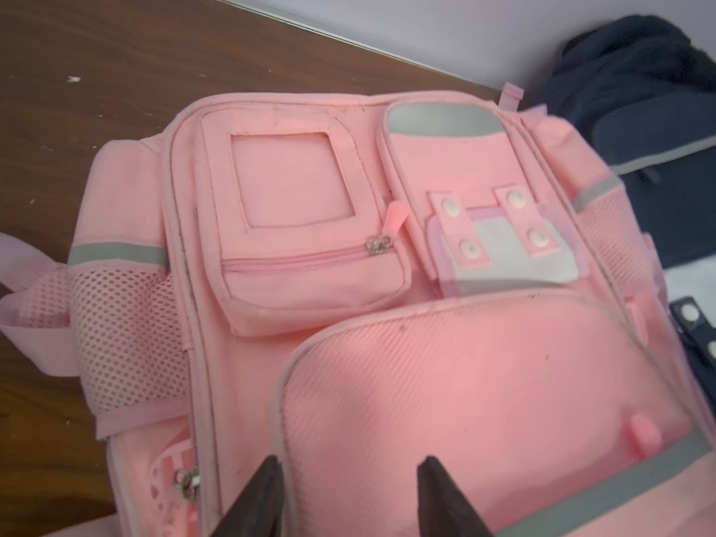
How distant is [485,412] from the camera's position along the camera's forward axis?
0.147 m

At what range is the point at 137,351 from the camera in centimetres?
14.0

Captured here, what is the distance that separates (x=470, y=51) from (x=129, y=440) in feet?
1.553

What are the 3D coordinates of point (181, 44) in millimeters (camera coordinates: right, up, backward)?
(-160, 190, -269)

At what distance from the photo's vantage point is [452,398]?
0.142 metres

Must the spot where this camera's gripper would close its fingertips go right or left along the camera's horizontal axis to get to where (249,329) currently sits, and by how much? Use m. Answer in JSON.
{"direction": "left", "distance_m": 0.051}

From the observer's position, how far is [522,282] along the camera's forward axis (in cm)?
20.2

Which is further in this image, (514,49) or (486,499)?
(514,49)

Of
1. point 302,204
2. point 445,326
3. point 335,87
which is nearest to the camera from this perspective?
point 445,326

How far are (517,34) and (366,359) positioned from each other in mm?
414

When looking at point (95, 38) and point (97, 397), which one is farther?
point (95, 38)

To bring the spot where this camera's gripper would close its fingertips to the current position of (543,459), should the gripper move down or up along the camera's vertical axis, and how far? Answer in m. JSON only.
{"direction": "down", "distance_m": 0.035}

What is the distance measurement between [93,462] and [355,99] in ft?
0.928

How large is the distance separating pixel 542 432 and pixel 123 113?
1.127 feet

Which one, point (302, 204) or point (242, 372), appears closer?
point (242, 372)

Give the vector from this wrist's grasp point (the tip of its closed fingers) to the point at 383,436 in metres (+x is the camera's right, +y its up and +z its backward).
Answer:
(0.014, -0.013, -0.029)

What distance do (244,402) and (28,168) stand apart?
21.7 cm

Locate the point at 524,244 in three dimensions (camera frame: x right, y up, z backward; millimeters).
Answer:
(117, 16, -217)

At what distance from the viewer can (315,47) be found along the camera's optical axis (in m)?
0.324

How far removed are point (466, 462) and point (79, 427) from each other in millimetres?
209

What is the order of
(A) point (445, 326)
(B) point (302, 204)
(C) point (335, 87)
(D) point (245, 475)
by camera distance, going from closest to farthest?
(D) point (245, 475) → (A) point (445, 326) → (B) point (302, 204) → (C) point (335, 87)

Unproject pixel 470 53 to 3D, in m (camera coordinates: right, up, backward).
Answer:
(0.138, 0.248, -0.380)

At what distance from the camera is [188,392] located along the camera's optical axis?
0.134m

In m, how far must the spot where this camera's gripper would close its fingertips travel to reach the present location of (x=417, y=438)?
0.048

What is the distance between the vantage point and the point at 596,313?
0.199 m

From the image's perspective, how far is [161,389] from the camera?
5.46 inches

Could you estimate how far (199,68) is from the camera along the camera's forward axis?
0.266 m
